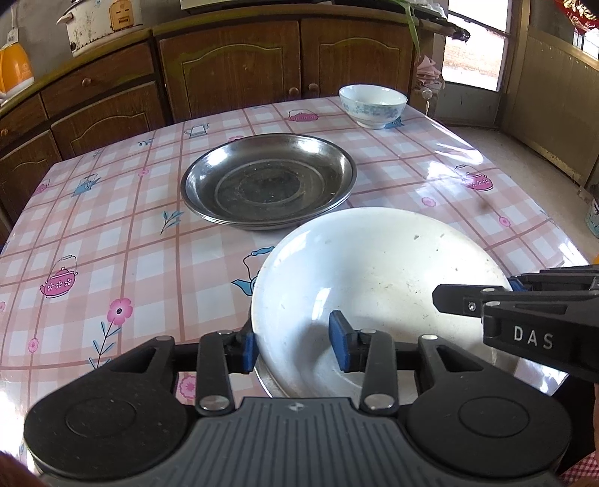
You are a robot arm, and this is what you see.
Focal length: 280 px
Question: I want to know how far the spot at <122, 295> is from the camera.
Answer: 24.4 centimeters.

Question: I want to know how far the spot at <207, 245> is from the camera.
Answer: 28.3 centimeters.

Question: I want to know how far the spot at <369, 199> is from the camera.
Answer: 32.5 centimeters.

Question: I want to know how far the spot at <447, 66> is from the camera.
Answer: 131.7 centimeters.

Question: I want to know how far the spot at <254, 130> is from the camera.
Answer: 47.2 centimeters.

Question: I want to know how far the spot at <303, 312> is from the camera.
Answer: 16.0 centimeters.

